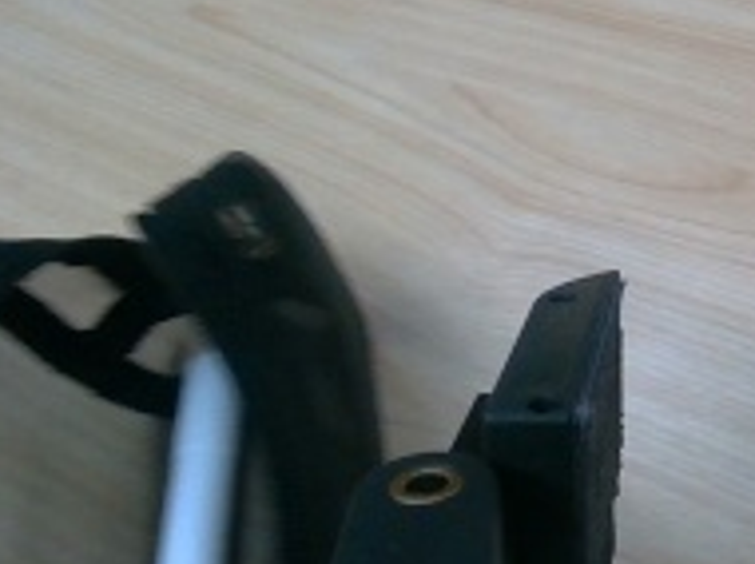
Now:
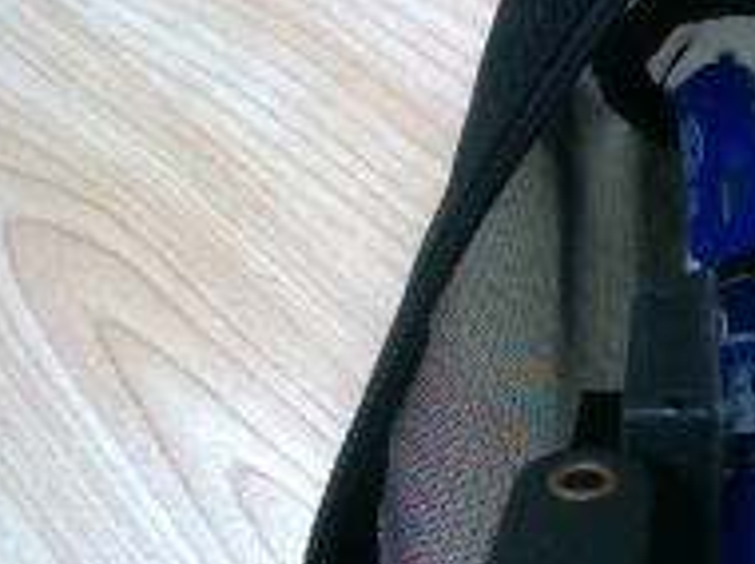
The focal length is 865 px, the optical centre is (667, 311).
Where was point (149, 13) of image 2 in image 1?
out of view
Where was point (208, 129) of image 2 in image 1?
out of view
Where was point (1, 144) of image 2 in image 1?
out of view
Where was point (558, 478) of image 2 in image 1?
on the gripper
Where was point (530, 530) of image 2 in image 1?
on the gripper
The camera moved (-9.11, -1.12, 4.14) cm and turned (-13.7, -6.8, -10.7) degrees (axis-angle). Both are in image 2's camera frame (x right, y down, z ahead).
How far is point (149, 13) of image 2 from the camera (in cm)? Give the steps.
In image 1: out of view, so can't triangulate
Depth ~ 21.2 cm
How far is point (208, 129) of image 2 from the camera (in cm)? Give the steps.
In image 1: out of view, so can't triangulate
Depth ~ 19.6 cm
